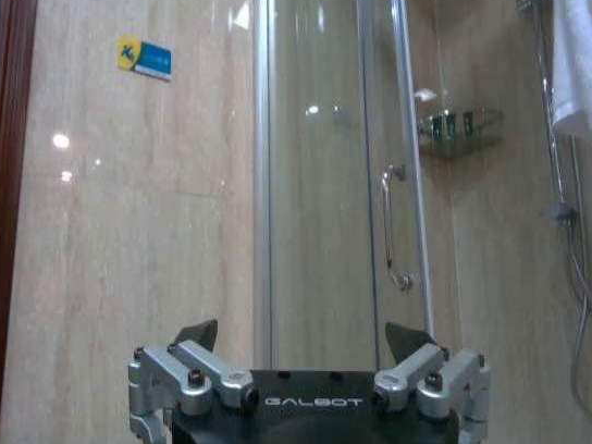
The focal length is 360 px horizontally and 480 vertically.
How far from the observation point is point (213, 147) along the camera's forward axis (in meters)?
0.89

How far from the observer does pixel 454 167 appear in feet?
4.53

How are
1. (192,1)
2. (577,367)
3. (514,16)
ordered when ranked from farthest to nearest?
(514,16) > (577,367) > (192,1)

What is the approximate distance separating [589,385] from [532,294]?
0.22m

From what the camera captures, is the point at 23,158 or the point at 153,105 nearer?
the point at 23,158

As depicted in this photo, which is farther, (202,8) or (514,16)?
(514,16)

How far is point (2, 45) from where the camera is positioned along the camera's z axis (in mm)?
662

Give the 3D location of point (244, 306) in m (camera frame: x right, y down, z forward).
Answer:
(-0.128, 0.156, 0.882)

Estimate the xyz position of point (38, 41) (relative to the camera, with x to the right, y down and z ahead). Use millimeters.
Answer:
(-533, -279, 712)

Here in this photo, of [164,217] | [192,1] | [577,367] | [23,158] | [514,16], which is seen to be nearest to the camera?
[23,158]

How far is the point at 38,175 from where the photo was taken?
0.68 metres

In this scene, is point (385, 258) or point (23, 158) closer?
point (385, 258)

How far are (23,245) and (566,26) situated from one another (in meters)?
0.93

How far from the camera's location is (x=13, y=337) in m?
0.64

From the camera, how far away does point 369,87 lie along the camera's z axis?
645mm

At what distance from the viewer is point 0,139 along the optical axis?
64.4cm

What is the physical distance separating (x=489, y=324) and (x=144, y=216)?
3.682 feet

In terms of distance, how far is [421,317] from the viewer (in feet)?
1.83

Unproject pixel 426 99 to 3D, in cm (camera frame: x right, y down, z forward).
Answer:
(50.7, -35.9, 139.4)

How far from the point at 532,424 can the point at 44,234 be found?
1347 mm

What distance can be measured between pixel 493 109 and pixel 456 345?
0.64 m

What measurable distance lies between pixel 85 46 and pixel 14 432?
0.59 meters

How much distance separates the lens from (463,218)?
1.34 meters
